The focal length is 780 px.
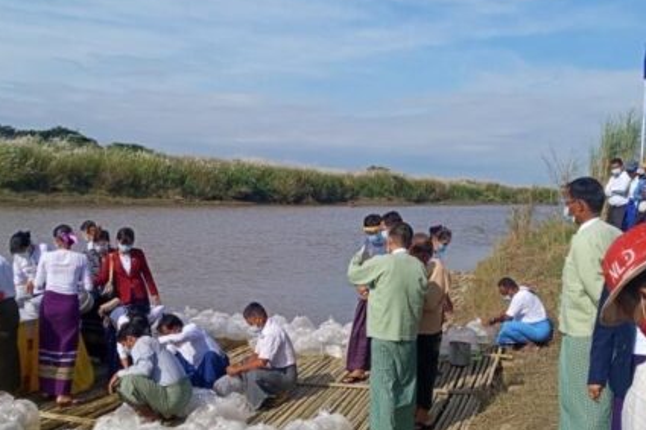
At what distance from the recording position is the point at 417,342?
18.5 feet

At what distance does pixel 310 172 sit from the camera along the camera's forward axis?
4125 centimetres

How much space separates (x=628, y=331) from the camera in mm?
3717

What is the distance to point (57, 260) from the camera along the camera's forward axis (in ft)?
20.7

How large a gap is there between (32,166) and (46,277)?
22986mm

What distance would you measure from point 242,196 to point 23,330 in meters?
29.9

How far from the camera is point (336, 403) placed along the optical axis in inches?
252

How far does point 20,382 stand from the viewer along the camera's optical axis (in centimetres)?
632

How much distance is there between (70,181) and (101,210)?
2.87 meters

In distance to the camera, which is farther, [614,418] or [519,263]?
[519,263]

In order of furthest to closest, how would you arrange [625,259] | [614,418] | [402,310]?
[402,310] > [614,418] > [625,259]

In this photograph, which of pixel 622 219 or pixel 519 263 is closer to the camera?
pixel 622 219

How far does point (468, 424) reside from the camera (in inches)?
228

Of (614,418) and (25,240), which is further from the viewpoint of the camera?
(25,240)

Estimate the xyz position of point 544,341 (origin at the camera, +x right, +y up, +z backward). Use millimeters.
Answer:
(2300, -1310, -8148)

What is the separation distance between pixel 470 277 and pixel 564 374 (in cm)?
988

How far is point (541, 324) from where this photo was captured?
812 centimetres

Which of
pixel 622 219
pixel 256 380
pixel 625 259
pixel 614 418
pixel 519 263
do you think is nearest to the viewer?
pixel 625 259

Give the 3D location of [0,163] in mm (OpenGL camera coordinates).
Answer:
(-11267, 1807, -27031)

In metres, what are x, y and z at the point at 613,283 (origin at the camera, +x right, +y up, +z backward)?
(0.72, -0.17, -1.96)

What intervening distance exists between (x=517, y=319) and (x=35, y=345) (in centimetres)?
477

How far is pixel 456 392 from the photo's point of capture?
6591 millimetres

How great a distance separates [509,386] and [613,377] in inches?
123
